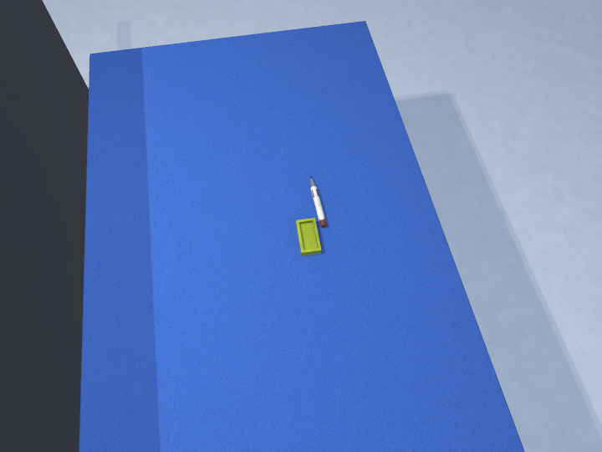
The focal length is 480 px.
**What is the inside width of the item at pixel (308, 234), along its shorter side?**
3 cm

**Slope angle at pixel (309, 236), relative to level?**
1 deg

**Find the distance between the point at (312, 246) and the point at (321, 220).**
6 cm

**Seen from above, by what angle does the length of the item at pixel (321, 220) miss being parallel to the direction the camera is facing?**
13 deg

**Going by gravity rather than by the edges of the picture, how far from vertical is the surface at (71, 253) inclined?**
0 deg

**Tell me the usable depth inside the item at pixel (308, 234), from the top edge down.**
1 cm

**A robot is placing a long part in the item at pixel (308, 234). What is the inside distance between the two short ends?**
7 cm

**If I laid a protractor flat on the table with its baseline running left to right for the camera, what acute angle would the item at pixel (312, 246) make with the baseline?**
81 deg

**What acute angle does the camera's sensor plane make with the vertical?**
62 deg

